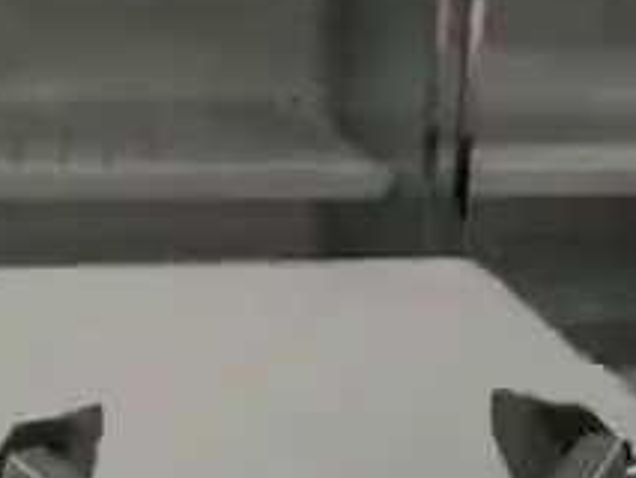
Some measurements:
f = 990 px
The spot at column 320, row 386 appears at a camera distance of 0.5 m.
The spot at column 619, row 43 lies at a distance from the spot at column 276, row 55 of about 0.6 m.
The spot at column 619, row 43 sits 1.7 m from the camera.
